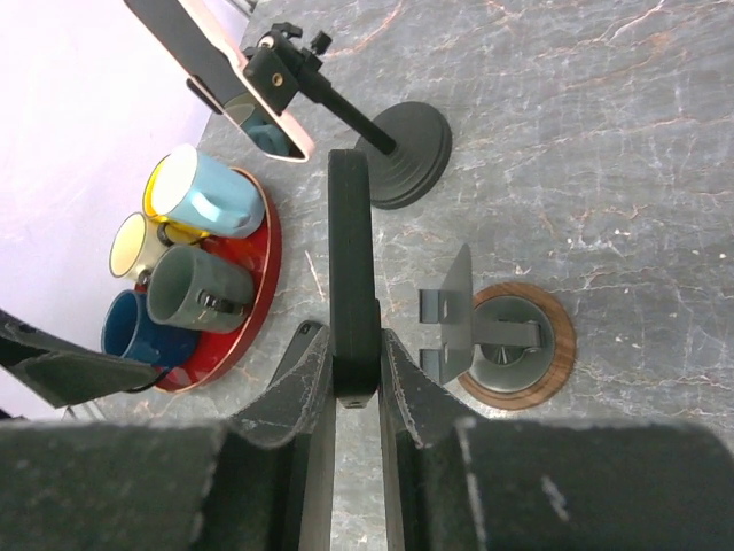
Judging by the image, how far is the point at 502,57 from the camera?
1.341 feet

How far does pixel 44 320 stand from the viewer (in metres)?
0.689

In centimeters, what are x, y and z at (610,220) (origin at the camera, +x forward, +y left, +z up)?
(31.4, -17.3, 3.9)

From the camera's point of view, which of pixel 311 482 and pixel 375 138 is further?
pixel 375 138

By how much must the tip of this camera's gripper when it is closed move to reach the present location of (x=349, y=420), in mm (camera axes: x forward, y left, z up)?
(253, 12, -108)

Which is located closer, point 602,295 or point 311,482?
point 311,482

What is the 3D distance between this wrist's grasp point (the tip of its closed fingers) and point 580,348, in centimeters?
21.6

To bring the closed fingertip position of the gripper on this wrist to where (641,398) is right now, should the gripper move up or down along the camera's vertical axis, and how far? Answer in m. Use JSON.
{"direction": "down", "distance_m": 0.055}

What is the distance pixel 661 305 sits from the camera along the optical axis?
0.925 feet

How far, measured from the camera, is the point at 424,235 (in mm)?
407

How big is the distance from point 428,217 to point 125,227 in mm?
414

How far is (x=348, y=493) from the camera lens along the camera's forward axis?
38.2cm

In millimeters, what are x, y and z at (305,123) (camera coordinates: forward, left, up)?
(565, 75, 193)

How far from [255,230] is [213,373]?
0.575ft

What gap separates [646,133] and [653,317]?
13.3 cm

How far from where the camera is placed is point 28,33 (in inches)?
23.63

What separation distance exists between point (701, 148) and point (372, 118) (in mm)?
306

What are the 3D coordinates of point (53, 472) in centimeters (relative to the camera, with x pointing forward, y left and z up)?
(3.2, 2.2, -1.4)

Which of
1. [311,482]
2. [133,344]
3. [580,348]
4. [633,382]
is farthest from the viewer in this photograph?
[133,344]

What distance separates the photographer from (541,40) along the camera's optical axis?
388 millimetres

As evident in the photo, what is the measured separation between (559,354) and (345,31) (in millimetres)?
477

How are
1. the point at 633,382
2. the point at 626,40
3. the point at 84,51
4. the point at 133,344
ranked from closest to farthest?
the point at 633,382
the point at 626,40
the point at 133,344
the point at 84,51

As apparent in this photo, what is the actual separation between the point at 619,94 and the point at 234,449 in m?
0.390

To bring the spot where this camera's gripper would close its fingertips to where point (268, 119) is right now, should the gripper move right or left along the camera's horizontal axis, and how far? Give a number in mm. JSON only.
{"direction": "left", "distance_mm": 67}

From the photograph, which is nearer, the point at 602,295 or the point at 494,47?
the point at 602,295

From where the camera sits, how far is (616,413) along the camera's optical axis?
0.281m

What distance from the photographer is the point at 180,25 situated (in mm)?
276
